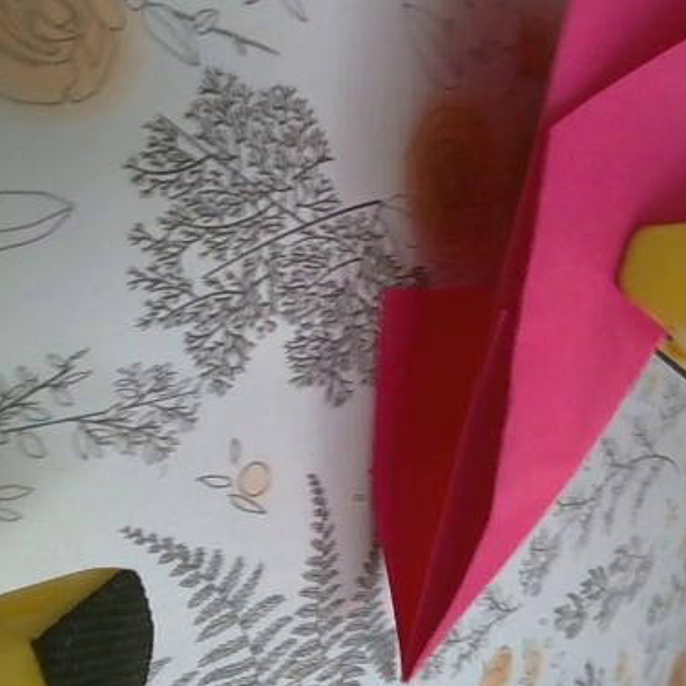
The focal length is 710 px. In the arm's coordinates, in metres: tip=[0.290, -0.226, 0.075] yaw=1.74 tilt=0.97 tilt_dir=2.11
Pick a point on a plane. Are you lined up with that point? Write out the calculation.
Plane: pixel (550, 336)
Spot straight below the gripper: (177, 497)
Offset right in the picture ≈ 0.060 m
Offset up in the picture ≈ 0.025 m
Picture right, in the arm's axes = (cos(yaw), sin(yaw)) = (cos(1.74), sin(1.74)) = (-0.168, 0.986)
Picture up, in the arm's axes = (-sin(yaw), cos(yaw)) = (-0.986, -0.168)
Move = offset right × picture right + offset up × picture up = 0.060 × (-0.168, 0.986) + 0.025 × (-0.986, -0.168) = (-0.035, 0.055) m
Goal = tip + move = (0.290, -0.226) + (-0.035, 0.055) = (0.255, -0.171) m
Length of the move = √((-0.035)² + 0.055²) = 0.065 m
Lined up (within 0.02 m)? 0.065 ≥ 0.02, so no
